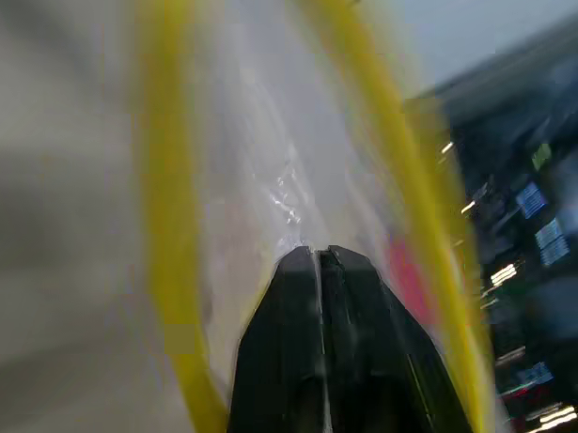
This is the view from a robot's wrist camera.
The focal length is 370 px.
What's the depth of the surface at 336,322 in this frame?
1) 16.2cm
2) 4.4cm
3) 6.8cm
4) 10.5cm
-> 3
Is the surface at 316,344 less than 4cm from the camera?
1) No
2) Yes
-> 1
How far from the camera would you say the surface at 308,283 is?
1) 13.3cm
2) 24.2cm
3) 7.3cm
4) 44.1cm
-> 3
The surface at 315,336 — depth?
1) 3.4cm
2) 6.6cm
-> 2
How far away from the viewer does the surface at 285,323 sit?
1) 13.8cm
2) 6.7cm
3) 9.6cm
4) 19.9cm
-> 2
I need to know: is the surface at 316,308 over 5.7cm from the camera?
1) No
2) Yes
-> 2
